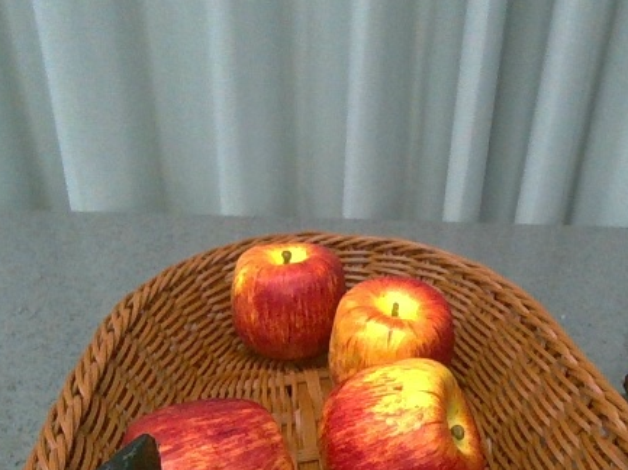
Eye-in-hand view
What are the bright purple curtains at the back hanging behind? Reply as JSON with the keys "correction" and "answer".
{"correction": "The curtains are not bright purple; they are a pale grey-blue.", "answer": "They hang behind the grey speckled surface."}
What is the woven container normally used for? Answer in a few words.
Holding or carrying fruit and other items.
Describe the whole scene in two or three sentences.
A brown wicker basket holding four red and yellow apples sits on a grey speckled surface. Pale grey-blue curtains hang in folds across the background. A small part of something dark shows at the bottom left, over the basket.
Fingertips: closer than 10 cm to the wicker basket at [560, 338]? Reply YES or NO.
NO
